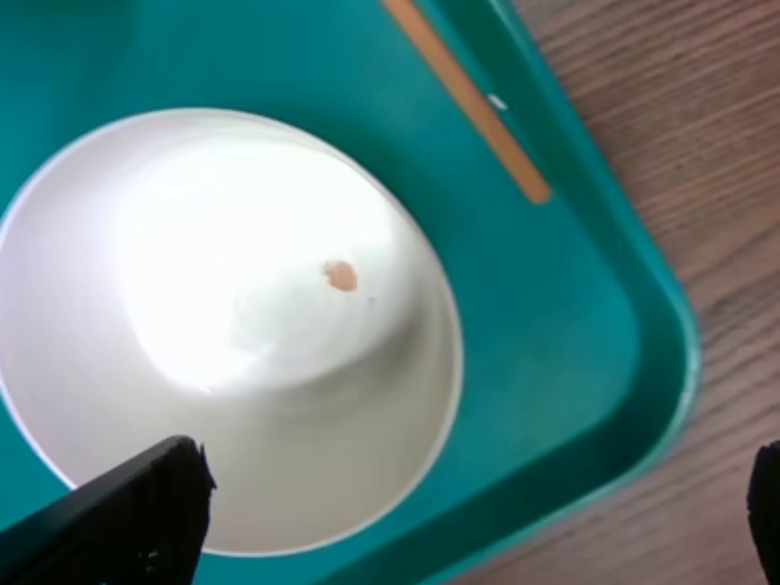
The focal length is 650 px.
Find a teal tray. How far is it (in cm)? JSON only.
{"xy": [227, 16], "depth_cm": 18.5}
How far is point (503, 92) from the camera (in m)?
0.185
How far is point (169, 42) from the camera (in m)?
0.187
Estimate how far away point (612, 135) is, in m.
0.193
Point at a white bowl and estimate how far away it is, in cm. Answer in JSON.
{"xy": [217, 298], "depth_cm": 20.2}
